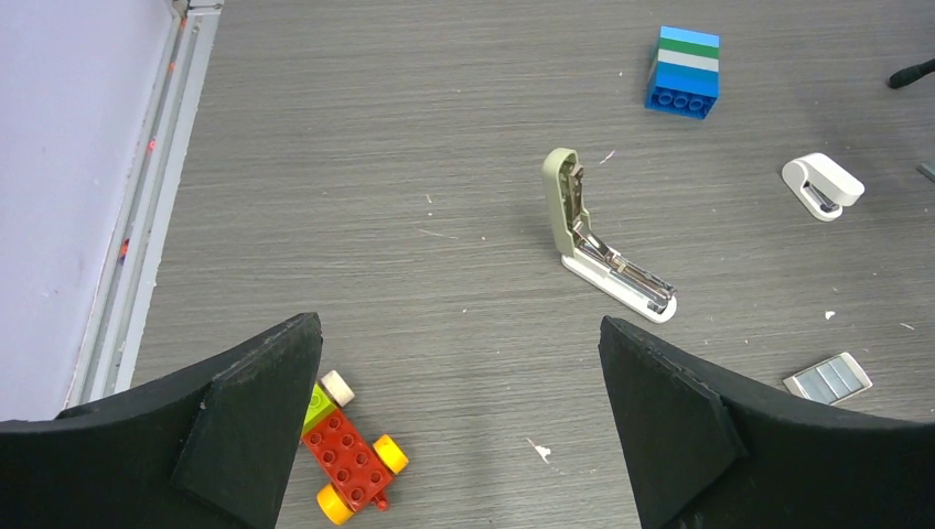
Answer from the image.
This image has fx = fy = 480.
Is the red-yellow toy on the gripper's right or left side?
left
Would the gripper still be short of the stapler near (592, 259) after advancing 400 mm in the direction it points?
No.
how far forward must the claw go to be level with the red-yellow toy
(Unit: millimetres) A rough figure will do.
21
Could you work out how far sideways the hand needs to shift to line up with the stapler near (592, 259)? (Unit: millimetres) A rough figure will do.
108 to the right
